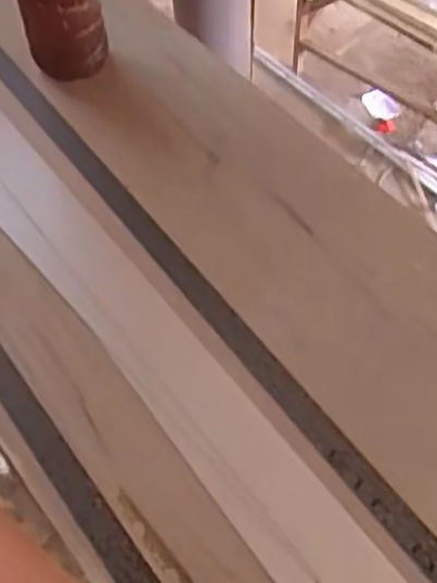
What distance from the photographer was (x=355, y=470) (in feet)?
1.88

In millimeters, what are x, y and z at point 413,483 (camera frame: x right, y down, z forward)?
(147, 143, 569)

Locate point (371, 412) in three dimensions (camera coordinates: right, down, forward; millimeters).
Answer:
(123, 95, 604)

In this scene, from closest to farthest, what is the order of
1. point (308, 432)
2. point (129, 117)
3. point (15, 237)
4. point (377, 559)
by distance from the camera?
1. point (377, 559)
2. point (308, 432)
3. point (15, 237)
4. point (129, 117)

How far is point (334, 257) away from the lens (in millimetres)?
679

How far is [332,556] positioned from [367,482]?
0.196 feet

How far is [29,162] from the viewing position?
785 millimetres

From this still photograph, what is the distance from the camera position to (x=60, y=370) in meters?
0.65

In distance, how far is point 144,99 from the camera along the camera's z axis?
83.2cm

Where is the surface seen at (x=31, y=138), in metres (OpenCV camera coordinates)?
(-0.194, -0.161, 0.801)

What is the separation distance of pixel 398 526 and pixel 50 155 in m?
0.49

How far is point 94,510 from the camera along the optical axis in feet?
1.90

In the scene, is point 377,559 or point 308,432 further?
point 308,432

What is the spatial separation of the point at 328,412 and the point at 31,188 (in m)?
0.37

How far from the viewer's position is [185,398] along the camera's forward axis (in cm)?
62.3

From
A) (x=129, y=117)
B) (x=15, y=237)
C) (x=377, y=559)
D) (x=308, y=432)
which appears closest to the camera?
(x=377, y=559)

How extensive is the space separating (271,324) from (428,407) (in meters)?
0.15

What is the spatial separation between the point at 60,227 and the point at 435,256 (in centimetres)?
35.2

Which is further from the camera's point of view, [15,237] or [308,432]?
[15,237]

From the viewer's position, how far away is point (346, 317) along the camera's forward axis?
0.65 m

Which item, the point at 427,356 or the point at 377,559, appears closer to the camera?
the point at 377,559

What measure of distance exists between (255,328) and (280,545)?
181 millimetres

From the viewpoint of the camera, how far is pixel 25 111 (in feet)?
2.69
